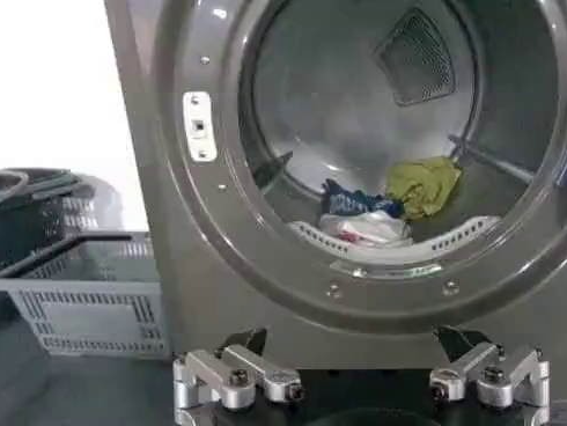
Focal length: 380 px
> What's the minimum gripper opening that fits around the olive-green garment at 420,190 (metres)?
Approximately 0.033 metres.
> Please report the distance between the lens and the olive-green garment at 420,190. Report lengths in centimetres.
Roughly 18.3 centimetres from the viewpoint.
